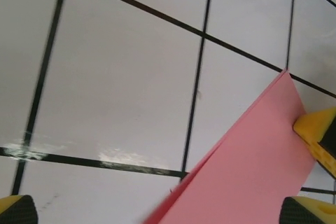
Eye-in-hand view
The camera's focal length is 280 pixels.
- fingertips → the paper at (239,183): 0.138 meters
